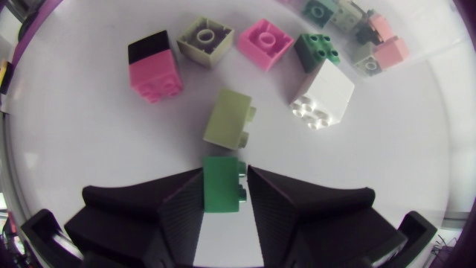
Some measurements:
Prompt: If this photo were printed on thin paper and held up to a light, would the white brick seen at (321, 92) look to the right or left of the dark green brick seen at (222, 187) when seen from the back?
Response: left

Prompt: If you stood in front of the camera, facing it, which way, right or left, would you turn your head to look straight at the white brick seen at (321, 92)?
Response: left

